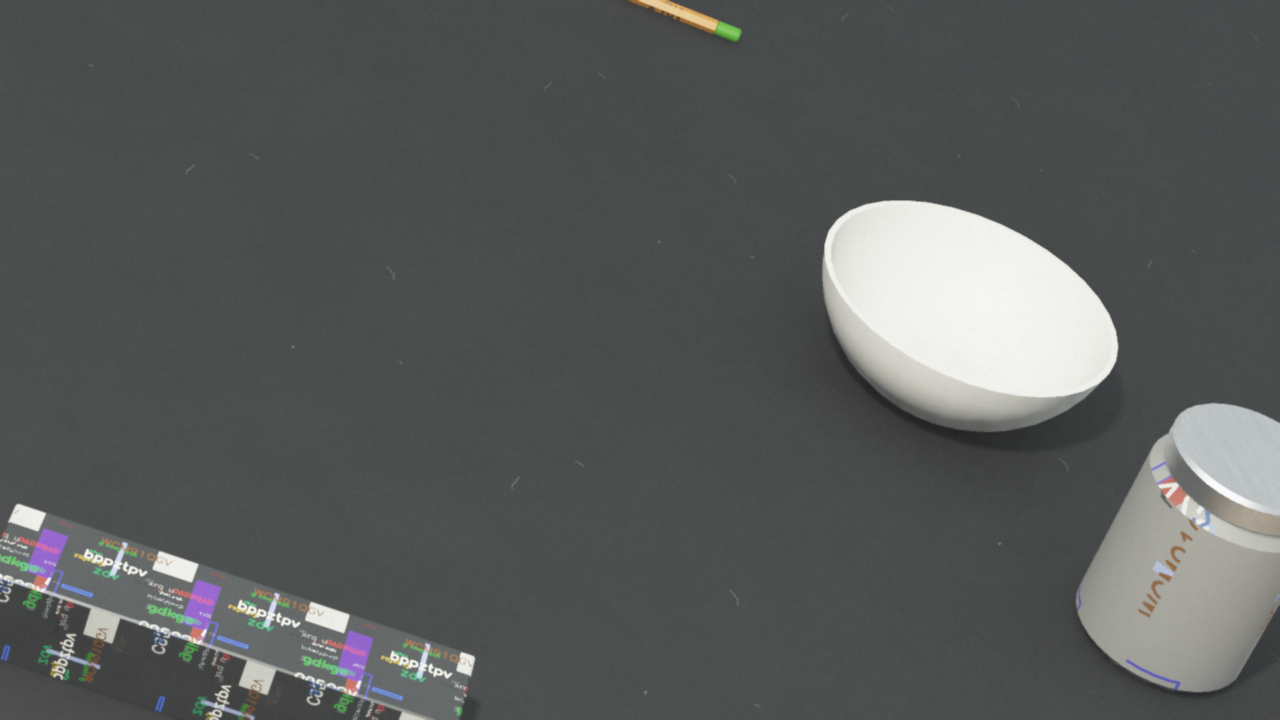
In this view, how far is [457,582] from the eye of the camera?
1440 millimetres

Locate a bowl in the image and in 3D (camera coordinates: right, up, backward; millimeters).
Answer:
(962, 317), at (162, 21, -1715)

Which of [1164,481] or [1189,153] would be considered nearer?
[1164,481]

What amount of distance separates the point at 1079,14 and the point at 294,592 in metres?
0.827

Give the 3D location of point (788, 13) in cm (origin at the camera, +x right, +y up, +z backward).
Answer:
(8.4, 19.7, -193.5)

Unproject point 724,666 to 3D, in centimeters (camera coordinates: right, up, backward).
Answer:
(3.6, -13.1, -145.3)

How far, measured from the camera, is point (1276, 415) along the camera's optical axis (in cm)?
176.1

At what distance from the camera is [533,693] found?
4.591 ft

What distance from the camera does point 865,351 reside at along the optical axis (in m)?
1.610

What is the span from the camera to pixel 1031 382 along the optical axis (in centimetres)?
168.7

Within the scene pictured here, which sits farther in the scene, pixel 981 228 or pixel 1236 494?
pixel 981 228

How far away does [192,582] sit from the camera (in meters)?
1.323

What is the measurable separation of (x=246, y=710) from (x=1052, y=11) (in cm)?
90.2

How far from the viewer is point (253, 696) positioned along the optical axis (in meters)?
1.309

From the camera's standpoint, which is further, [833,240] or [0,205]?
[833,240]

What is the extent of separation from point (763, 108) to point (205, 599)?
617 mm

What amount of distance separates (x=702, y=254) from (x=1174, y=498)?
31.3 cm

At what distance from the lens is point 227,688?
1.308m
